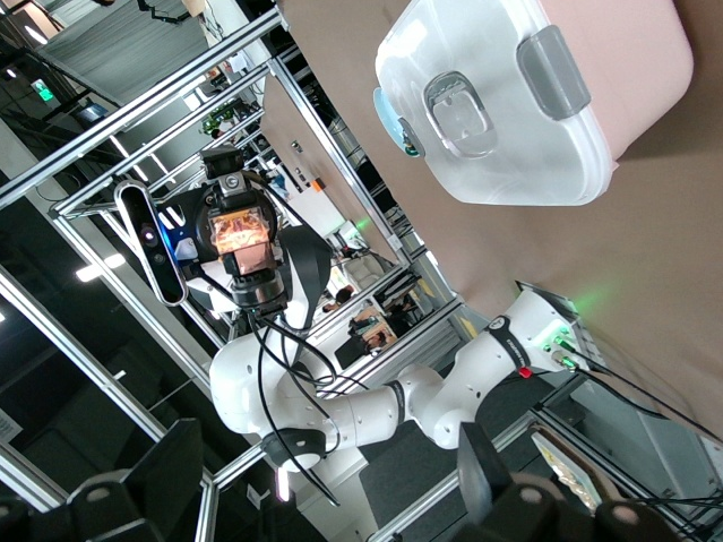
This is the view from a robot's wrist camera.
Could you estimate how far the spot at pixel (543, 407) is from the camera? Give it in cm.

Approximately 184.3 centimeters

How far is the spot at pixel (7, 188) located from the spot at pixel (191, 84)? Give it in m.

Approximately 0.655 meters

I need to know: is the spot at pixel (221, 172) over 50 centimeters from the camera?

Nope

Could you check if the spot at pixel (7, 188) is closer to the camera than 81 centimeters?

Nope

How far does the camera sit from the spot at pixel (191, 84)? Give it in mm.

Approximately 1426 millimeters

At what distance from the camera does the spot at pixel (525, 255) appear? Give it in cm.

Approximately 91.9 centimeters

